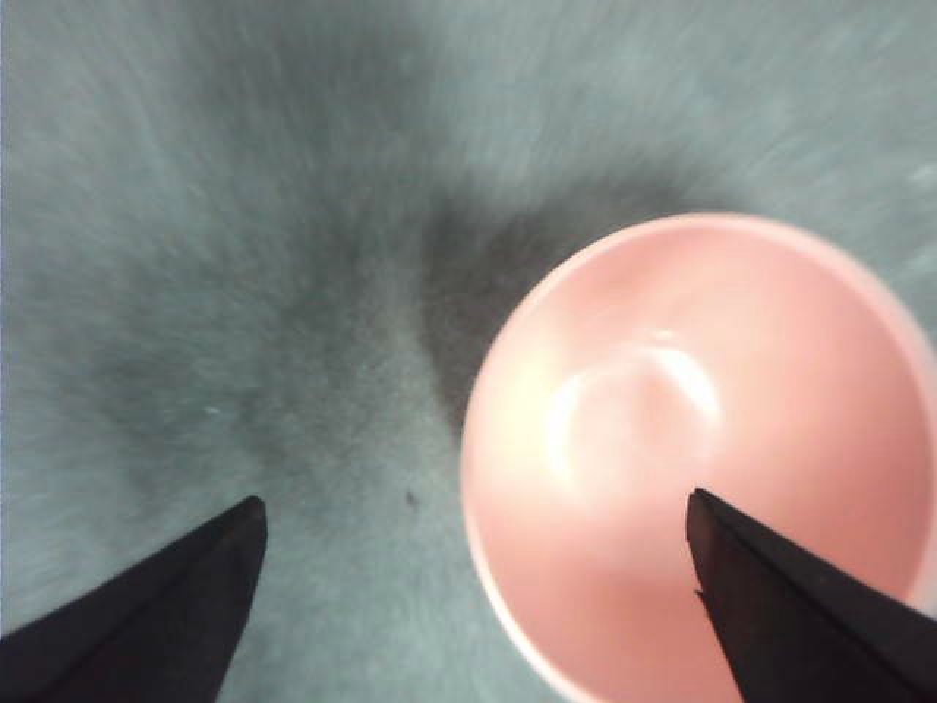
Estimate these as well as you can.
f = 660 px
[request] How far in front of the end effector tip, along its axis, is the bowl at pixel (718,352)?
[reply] 77 millimetres
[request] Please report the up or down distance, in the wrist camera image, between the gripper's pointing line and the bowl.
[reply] 3 millimetres up
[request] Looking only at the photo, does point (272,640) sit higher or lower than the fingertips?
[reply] lower
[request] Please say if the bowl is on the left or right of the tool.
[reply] right
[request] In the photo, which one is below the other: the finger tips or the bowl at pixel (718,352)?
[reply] the finger tips
